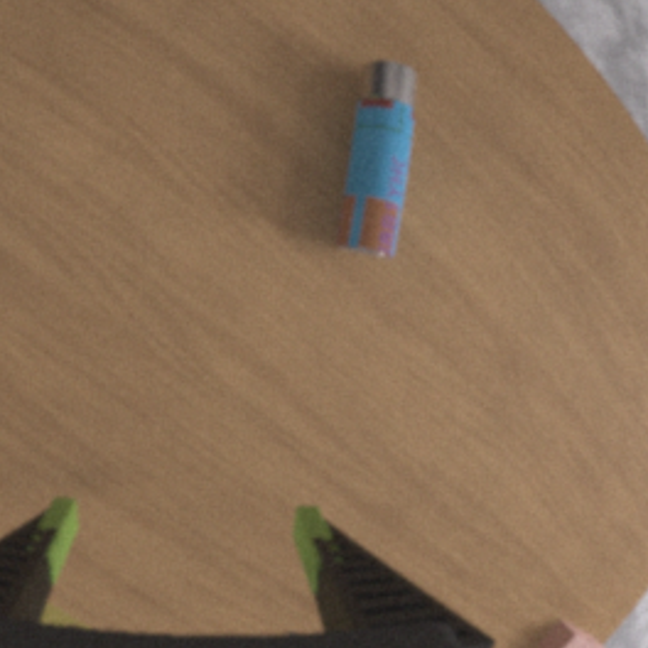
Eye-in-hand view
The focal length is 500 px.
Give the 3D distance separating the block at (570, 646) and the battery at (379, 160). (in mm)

295 mm

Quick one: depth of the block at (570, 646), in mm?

244 mm

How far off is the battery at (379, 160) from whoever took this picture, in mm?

165 mm

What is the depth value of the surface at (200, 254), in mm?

172 mm

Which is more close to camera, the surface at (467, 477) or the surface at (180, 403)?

the surface at (180, 403)

